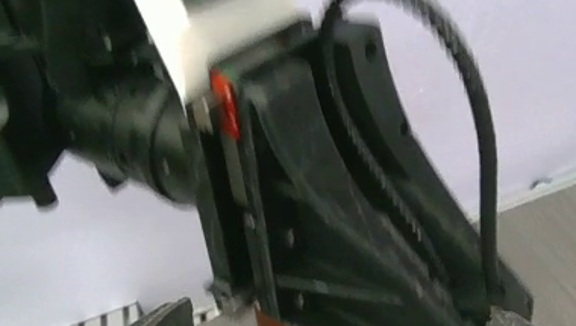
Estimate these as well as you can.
The distance between the camera and the spot at column 114, row 263 comes out to 82 centimetres.
The front-to-back separation from the spot at column 147, row 149 back to the spot at column 552, row 222 is 52 centimetres.
Comparing the spot at column 546, row 128 with the spot at column 152, row 181, the object at greater depth is the spot at column 546, row 128.
Seen from the camera, the spot at column 416, row 213 lies at a depth of 23 centimetres.
Looking through the camera, the spot at column 196, row 68 is about 21 centimetres away.
The spot at column 152, row 181 lies at a distance from the spot at column 546, row 128 of about 73 centimetres.
The direct distance between the spot at column 196, row 68 and the spot at column 114, row 263 works out to 66 centimetres.
